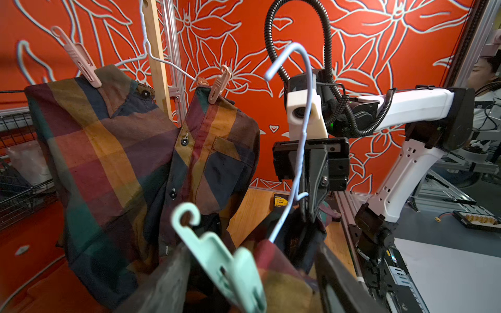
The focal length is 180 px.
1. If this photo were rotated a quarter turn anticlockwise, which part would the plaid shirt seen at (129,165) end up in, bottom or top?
bottom
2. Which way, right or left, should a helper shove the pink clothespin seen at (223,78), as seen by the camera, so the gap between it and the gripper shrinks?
right
